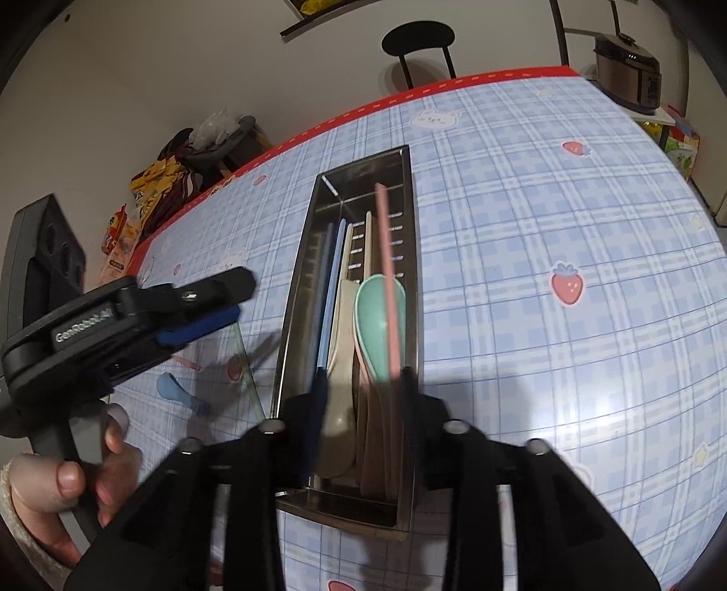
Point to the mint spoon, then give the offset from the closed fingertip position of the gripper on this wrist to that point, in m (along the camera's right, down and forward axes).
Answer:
(373, 318), offset (0.007, -0.026, 0.053)

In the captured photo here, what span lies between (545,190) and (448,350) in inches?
6.28

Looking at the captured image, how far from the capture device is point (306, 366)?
194 mm

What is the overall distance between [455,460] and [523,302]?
13.5cm

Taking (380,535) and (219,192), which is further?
(219,192)

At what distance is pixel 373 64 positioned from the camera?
0.80 metres

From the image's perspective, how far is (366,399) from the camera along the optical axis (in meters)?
0.17

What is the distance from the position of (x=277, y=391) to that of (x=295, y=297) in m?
0.07

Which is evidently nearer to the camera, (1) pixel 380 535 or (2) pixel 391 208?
(1) pixel 380 535

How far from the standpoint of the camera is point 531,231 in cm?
17.8

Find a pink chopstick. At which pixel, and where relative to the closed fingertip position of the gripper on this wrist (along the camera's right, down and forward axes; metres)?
[389, 273], offset (0.018, -0.056, 0.059)

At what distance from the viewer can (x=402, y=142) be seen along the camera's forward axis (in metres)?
0.29

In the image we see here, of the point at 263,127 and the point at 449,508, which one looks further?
the point at 263,127

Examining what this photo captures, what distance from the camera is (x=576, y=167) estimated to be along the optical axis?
175 mm

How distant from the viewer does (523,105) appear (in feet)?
0.77

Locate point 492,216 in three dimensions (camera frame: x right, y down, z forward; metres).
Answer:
(0.104, -0.068, 0.198)

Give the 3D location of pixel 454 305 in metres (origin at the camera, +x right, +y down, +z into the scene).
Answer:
(0.064, 0.002, 0.185)

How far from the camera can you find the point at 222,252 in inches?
14.40

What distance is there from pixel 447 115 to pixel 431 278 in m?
0.24
